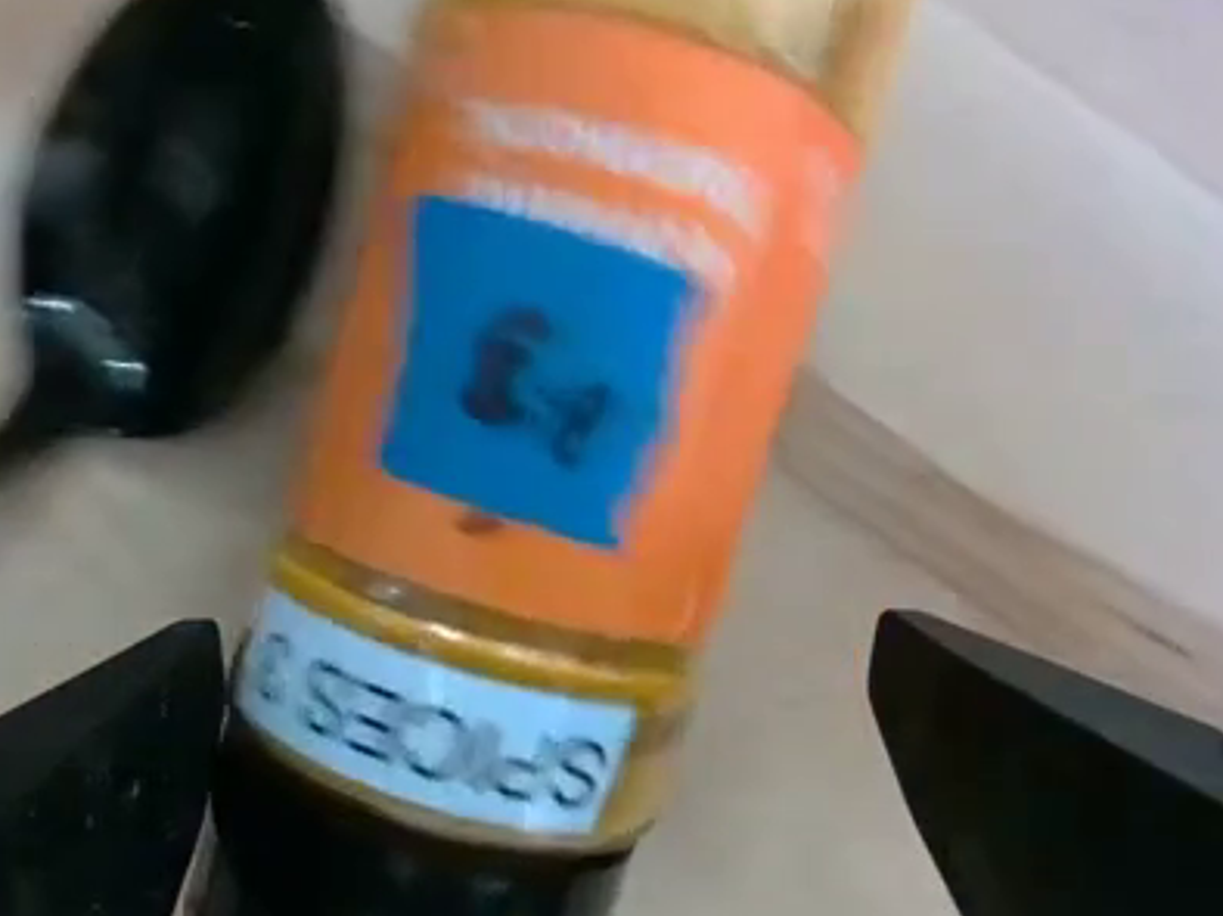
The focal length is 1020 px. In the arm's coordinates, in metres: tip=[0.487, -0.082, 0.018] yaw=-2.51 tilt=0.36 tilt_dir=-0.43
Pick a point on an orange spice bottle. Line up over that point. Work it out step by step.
Orange spice bottle: pixel (557, 352)
Spot straight below the gripper: (568, 678)
Offset right in the image ≈ 0.001 m
Offset up in the image ≈ 0.033 m
Image right, in the arm's axes = (cos(yaw), sin(yaw)) = (cos(-2.51), sin(-2.51)) = (-0.807, -0.590)
Image up, in the arm's axes = (-sin(yaw), cos(yaw)) = (0.590, -0.807)
Move = offset right × image right + offset up × image up = 0.001 × (-0.807, -0.590) + 0.033 × (0.590, -0.807) = (0.019, -0.027) m
New position = tip + move = (0.487, -0.082) + (0.019, -0.027) = (0.506, -0.109) m
Length of the move = √(0.019² + (-0.027)²) = 0.033 m
Lined up before moving (within 0.02 m)? 0.033 ≥ 0.02, so no
